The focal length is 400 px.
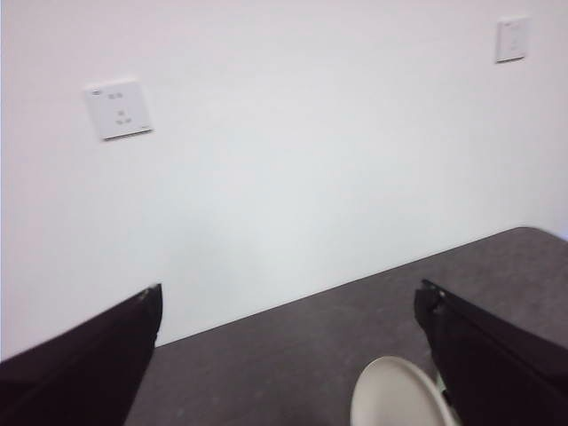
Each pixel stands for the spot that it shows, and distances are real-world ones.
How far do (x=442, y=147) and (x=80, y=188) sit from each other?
2.515 ft

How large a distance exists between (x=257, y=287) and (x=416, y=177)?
455 mm

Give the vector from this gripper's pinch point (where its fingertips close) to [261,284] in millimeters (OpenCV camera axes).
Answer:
(-68, 138, 801)

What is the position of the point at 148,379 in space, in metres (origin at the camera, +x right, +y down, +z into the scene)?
(-0.288, 0.336, 0.820)

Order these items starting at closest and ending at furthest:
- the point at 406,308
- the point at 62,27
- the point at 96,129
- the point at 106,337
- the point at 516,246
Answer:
the point at 106,337
the point at 62,27
the point at 96,129
the point at 406,308
the point at 516,246

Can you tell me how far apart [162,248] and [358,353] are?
1.463 ft

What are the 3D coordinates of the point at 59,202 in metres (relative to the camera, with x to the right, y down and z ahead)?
(-0.408, -0.019, 0.716)

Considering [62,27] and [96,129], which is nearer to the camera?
[62,27]

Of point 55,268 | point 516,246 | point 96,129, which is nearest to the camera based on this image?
point 96,129

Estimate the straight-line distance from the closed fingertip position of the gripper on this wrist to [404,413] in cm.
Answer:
51.7

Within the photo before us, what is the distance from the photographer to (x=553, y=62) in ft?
3.100

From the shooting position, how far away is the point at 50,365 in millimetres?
82

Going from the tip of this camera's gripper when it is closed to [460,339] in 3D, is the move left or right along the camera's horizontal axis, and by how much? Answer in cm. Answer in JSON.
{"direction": "right", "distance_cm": 4.5}

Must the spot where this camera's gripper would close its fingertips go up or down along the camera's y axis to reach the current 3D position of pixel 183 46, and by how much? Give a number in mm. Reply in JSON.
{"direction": "up", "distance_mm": 309}

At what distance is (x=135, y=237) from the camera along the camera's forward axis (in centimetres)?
79.0

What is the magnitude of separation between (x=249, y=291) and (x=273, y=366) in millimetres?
188

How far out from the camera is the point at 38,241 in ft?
2.399

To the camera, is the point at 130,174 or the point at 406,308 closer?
the point at 130,174

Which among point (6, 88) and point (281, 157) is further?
point (281, 157)

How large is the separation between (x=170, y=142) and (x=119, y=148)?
3.46 inches

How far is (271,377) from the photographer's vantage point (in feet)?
2.568

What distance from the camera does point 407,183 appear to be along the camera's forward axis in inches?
37.42

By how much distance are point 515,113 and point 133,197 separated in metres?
0.880

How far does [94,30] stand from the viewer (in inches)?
24.96

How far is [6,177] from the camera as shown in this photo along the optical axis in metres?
0.672

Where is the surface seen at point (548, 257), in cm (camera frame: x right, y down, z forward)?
(63.7, 11.0, 100.3)

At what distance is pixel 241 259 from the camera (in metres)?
0.888
